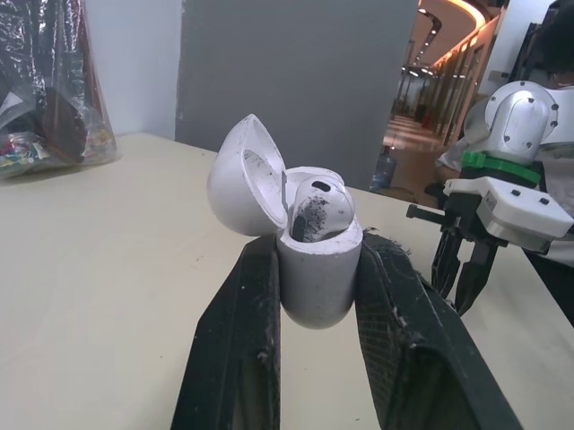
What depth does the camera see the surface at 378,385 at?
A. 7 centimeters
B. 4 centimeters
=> A.
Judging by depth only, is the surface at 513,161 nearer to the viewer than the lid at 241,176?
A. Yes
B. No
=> B.
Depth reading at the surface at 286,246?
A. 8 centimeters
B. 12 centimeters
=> A.
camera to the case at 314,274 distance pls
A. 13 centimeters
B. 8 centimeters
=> B.
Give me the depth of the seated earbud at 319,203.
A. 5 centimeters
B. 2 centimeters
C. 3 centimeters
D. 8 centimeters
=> D.
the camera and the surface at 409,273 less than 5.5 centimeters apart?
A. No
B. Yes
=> A.
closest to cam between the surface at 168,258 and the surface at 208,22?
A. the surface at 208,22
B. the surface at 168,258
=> B.
